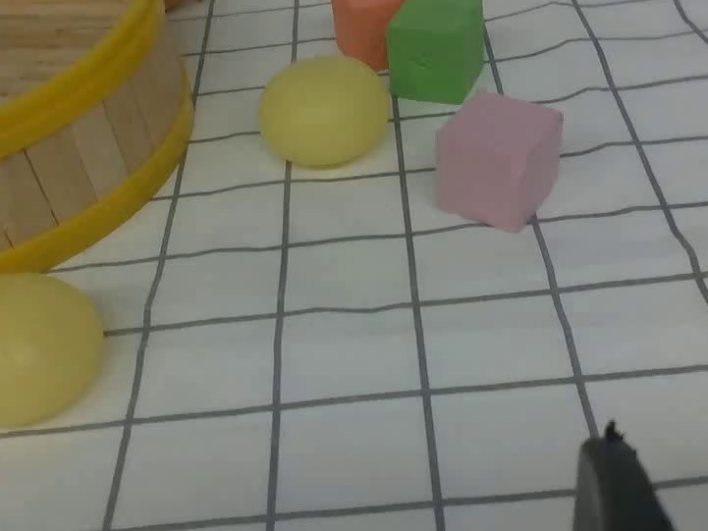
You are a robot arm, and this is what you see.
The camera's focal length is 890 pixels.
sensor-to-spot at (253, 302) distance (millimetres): 318
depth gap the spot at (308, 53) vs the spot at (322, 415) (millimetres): 162
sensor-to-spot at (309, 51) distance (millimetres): 441
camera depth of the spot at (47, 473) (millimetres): 276
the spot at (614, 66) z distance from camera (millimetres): 395
